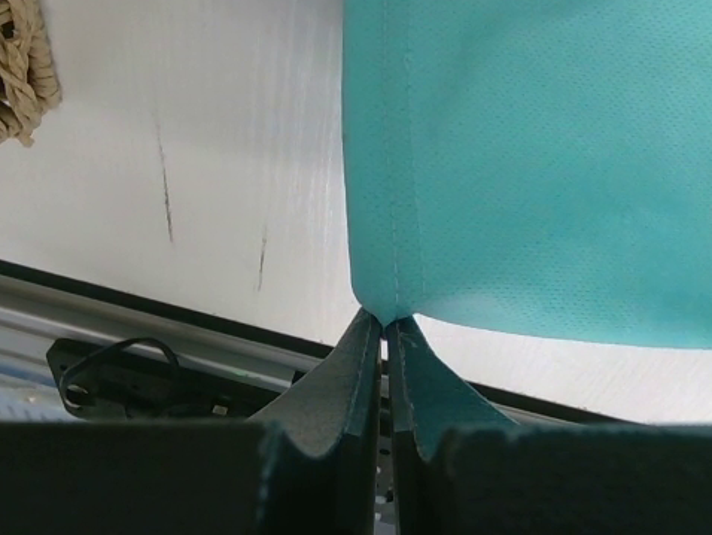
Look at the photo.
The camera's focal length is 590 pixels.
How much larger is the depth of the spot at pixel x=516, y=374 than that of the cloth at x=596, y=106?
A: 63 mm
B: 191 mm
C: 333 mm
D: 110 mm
D
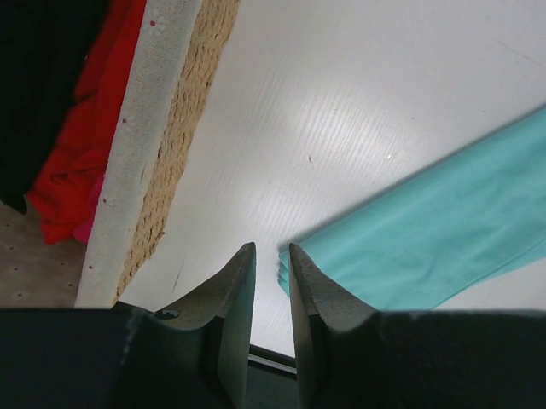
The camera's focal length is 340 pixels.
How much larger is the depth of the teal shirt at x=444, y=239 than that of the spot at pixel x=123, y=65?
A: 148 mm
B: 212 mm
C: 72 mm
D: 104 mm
A
